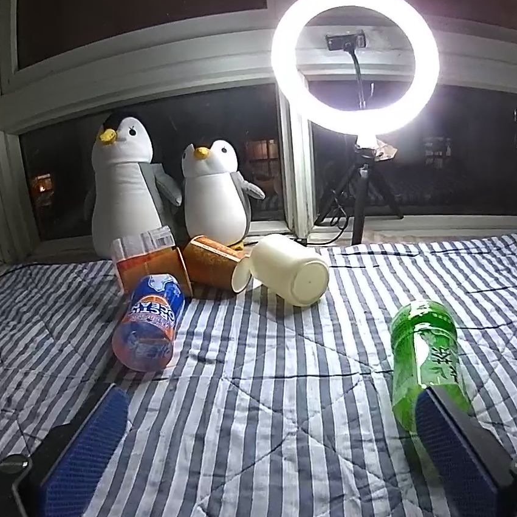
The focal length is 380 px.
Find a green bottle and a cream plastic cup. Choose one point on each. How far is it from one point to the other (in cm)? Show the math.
Green bottle: at (421, 330), depth ≈ 30.7 cm
Cream plastic cup: at (279, 262), depth ≈ 47.0 cm
Difference in the image plane ≈ 13.7 cm
Depth difference = 47.0 − 30.7 = 16.3 cm
Distance = √(difference in the image plane² + depth difference²) = √(13.7² + 16.3²) = 21.3 cm
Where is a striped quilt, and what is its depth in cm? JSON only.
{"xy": [266, 506], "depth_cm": 22.8}
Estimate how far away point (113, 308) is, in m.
0.516
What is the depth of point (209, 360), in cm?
39.2
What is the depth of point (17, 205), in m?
0.768
